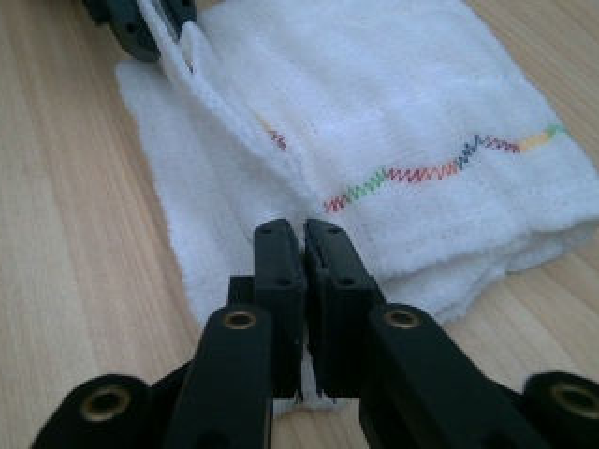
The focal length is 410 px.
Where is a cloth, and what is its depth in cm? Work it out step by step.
Location: (352, 115)
Endpoints: (150, 160), (588, 160)
Apparent size = 588 - 150 = 438 px
Physical size: about 14.3 cm
Distance from the camera = focal length * physical size / apparent size = 410 * 14.3 / 438 = 13.4 cm
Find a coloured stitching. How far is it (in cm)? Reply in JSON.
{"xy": [433, 173], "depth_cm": 12.5}
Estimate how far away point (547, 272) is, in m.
0.14
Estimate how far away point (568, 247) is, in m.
0.14
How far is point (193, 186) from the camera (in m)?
0.13
